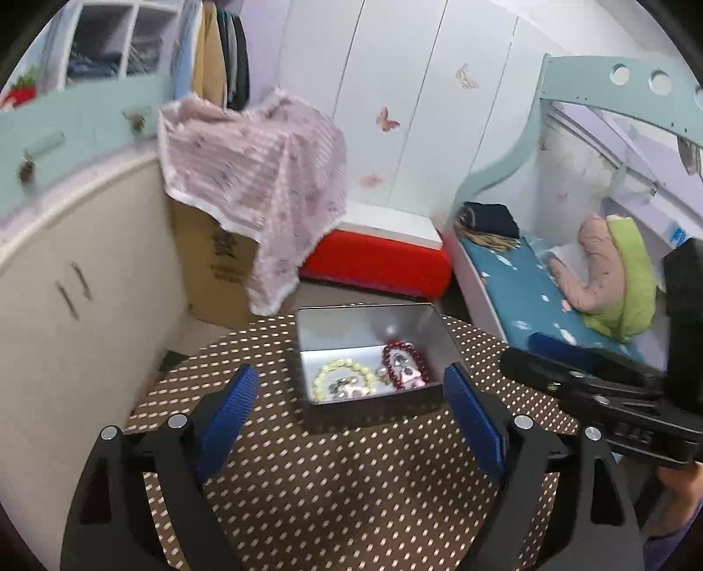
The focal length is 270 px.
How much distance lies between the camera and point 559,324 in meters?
0.92

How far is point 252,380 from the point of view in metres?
0.11

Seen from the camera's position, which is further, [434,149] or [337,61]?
[434,149]

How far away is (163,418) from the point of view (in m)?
0.19

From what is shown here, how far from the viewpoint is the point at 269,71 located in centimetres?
95.0

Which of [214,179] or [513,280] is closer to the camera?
[214,179]

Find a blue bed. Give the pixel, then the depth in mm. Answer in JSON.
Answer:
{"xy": [527, 281], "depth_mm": 1119}

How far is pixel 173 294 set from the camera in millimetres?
940

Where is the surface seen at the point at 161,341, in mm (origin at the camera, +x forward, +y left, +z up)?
(900, 778, -189)

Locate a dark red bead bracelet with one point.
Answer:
(406,364)

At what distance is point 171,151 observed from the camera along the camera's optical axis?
626 millimetres

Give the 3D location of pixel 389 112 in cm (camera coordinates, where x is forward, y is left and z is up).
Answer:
(115.3, -19.0, 92.9)

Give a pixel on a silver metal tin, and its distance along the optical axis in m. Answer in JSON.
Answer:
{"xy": [334, 320], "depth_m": 0.258}

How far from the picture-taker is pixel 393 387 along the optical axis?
267 millimetres

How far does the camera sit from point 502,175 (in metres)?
1.27

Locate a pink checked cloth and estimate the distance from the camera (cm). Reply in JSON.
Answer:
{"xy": [259, 193], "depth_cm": 69.0}

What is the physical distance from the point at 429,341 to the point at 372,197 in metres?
1.33

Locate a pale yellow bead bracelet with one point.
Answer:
(340, 373)

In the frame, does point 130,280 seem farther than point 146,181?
Yes

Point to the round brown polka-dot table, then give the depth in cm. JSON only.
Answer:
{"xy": [334, 474], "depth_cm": 19.1}

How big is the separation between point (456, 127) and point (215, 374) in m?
1.50

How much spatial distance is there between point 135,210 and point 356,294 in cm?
114.5

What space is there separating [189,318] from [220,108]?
0.92m
